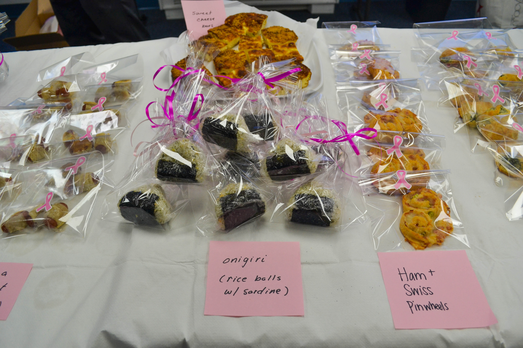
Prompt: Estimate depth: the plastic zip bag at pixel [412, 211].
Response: 526 mm

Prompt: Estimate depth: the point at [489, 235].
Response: 522 mm

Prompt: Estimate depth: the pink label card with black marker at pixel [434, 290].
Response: 468 mm

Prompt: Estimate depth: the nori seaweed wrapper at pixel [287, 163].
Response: 506 mm

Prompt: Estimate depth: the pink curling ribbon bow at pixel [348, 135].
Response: 561 mm

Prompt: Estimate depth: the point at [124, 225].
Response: 551 mm

